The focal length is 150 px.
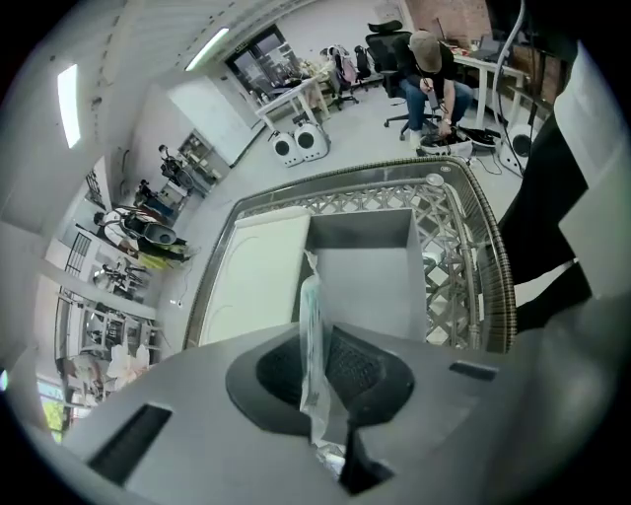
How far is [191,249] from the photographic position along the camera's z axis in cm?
208.1

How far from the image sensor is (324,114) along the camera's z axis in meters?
2.18

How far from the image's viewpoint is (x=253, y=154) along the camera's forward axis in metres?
2.73

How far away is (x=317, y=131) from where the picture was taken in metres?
1.38

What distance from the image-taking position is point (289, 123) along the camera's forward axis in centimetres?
274.2

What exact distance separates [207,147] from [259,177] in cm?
183.7

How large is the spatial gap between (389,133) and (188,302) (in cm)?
320.6

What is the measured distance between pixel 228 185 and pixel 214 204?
0.46m

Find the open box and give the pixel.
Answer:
[369, 286]

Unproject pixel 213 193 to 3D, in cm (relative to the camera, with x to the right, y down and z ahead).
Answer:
(-217.9, -122.8, 276.0)

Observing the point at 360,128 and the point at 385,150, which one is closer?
the point at 385,150

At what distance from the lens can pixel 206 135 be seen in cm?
221.1

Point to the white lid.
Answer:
(259, 286)

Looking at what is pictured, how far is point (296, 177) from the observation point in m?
1.63

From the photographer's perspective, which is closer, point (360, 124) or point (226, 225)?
point (226, 225)

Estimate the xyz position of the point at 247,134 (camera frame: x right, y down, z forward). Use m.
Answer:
(-1.728, -3.054, 3.138)

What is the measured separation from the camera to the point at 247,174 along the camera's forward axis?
7.622 feet

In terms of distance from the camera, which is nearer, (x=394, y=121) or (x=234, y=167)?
(x=394, y=121)

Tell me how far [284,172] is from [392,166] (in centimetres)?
183.2
